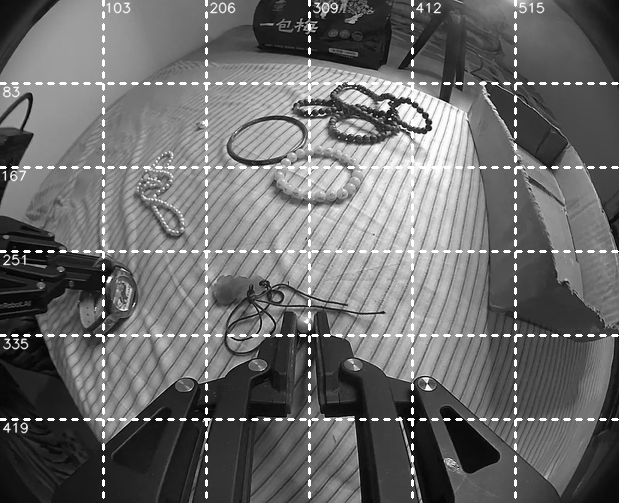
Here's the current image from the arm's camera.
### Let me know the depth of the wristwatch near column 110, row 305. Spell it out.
Four inches.

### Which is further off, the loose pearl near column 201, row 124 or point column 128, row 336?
The loose pearl near column 201, row 124.

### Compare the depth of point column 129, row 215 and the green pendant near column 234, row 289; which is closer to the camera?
The green pendant near column 234, row 289.

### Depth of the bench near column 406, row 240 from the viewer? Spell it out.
Six inches.

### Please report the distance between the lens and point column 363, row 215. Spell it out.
Six inches.

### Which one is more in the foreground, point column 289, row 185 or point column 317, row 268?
Point column 317, row 268.

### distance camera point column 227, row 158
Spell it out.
Seven inches.

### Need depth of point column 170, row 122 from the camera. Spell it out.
Eight inches.

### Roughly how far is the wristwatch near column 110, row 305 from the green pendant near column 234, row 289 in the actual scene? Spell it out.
Three inches.

